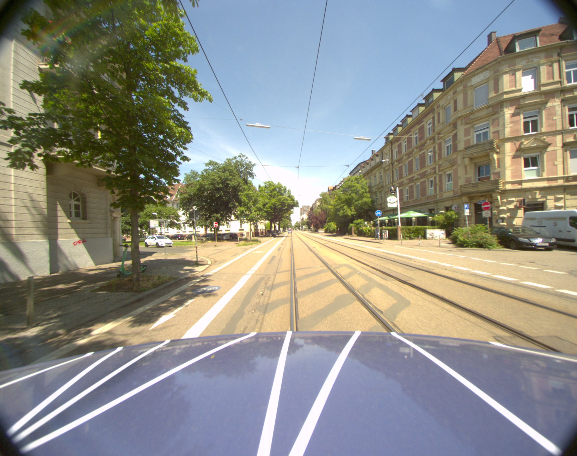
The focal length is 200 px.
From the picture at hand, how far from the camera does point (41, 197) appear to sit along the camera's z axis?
7.29m

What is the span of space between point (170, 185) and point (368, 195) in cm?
3474

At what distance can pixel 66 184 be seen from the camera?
8.40 meters

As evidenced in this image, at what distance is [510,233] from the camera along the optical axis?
15.0m

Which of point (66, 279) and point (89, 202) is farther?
point (89, 202)

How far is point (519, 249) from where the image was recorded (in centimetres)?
1246

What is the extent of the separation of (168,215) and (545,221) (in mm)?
41197

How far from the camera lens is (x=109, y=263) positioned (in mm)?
10378

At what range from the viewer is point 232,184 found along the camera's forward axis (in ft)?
92.2

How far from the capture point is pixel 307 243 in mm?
23480

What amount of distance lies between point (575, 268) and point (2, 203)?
65.0ft

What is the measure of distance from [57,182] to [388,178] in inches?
1516

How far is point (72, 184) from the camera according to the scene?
28.3 feet

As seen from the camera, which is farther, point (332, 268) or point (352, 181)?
point (352, 181)

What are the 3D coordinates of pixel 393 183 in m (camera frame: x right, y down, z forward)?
(17.09, -7.71, 33.43)

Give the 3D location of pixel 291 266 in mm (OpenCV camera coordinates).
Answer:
(100, 1630, 9093)

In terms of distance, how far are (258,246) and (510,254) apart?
1889 centimetres

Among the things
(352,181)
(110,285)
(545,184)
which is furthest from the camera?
(352,181)

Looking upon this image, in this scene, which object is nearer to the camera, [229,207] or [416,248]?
[416,248]

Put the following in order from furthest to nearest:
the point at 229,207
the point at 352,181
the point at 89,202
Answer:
1. the point at 352,181
2. the point at 229,207
3. the point at 89,202

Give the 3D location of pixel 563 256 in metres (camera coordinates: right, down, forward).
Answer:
(13.81, 1.34, 10.23)

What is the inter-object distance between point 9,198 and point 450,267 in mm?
15631

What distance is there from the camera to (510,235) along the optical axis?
13102mm
